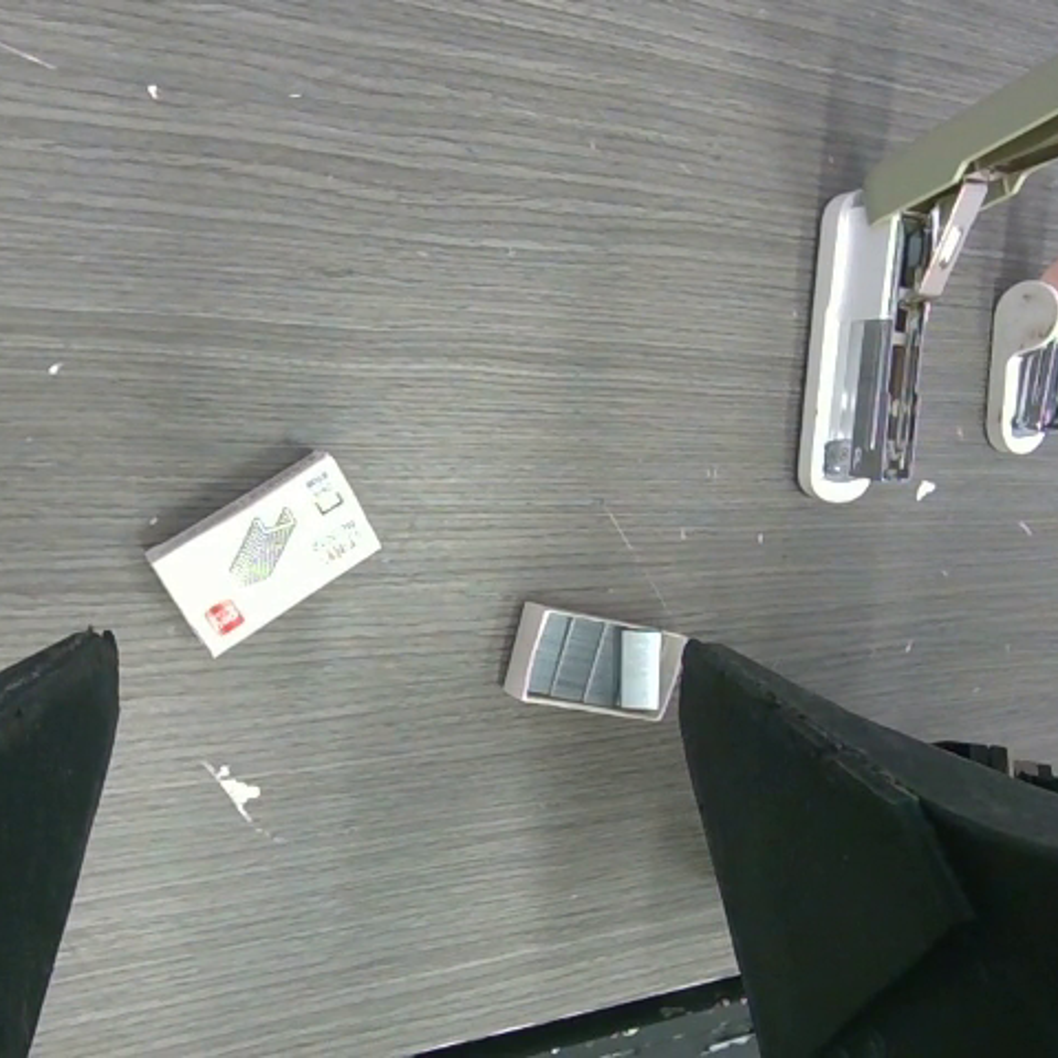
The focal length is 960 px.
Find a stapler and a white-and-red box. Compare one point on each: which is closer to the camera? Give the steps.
Stapler: pixel (1052, 309), depth ≈ 34.3 cm
White-and-red box: pixel (258, 556), depth ≈ 24.7 cm
Comparison: 24.7 < 34.3
Answer: white-and-red box
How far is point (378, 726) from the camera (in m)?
0.288
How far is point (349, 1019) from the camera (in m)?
0.301
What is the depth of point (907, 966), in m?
0.079
